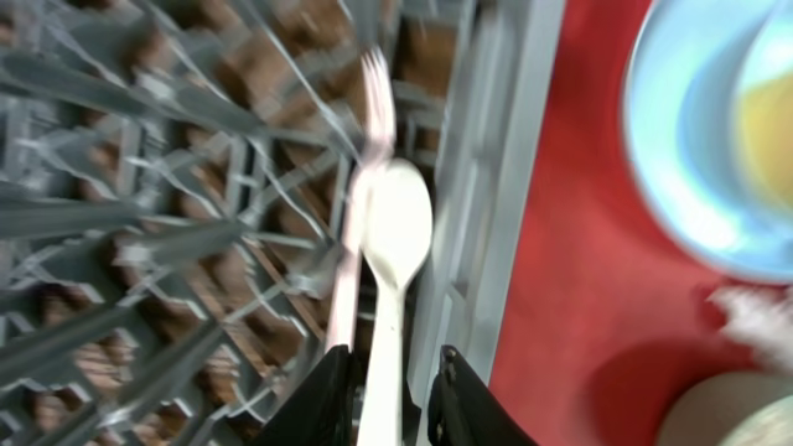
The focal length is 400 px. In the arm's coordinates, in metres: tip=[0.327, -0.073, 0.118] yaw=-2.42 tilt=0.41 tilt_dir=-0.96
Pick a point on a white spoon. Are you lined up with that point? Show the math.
White spoon: at (398, 237)
Where the gripper would land: (386, 288)
Gap right in the image ≈ 0.006 m
Gap up in the image ≈ 0.023 m
Image right, in the arm's axes = (cos(yaw), sin(yaw)) = (cos(-2.42), sin(-2.42)) = (-0.751, -0.661)
Image up, in the arm's axes = (-sin(yaw), cos(yaw)) = (0.661, -0.751)
Move = gap right × image right + gap up × image up = 0.006 × (-0.751, -0.661) + 0.023 × (0.661, -0.751) = (0.011, -0.021) m
New position = tip + move = (0.327, -0.073) + (0.011, -0.021) = (0.338, -0.094) m
Distance to move = √(0.011² + (-0.021)²) = 0.024 m
Lined up (within 0.02 m)? 0.024 ≥ 0.02, so no
